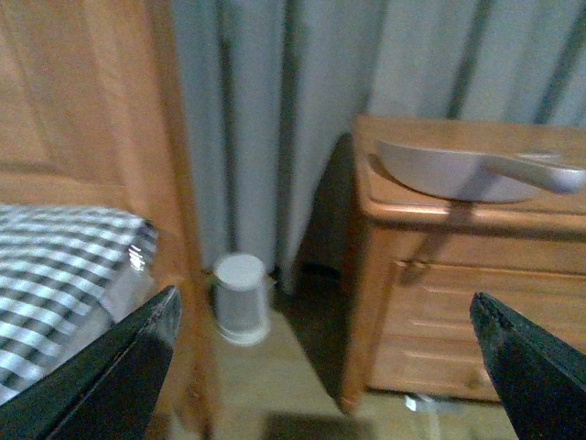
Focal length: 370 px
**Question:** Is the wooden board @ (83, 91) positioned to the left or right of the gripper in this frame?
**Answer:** left

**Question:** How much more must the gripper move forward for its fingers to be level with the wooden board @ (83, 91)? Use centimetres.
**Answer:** 30.1 centimetres

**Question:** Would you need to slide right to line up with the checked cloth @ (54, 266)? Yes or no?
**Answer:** no

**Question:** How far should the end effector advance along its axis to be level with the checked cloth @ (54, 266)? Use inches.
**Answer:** 7.1 inches

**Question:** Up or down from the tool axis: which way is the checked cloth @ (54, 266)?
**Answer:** down

